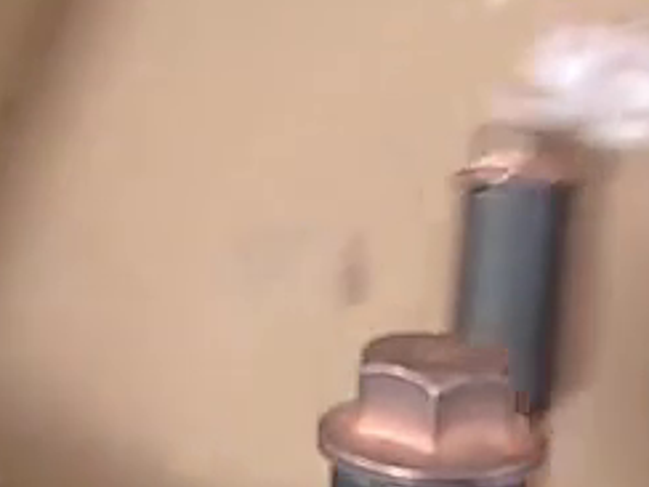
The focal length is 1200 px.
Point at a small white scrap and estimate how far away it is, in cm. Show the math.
Pixel: (605, 83)
Edge pixels: (606, 147), (610, 25)
Apparent size = sqrt((610 - 606)^2 + (147 - 25)^2) = 122 px
True size ≈ 2.1 cm
Distance = focal length * true size / apparent size = 1200 * 2.1 / 122 = 20.7 cm
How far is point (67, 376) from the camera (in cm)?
20.7
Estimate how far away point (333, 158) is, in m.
0.207
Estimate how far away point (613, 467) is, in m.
0.203
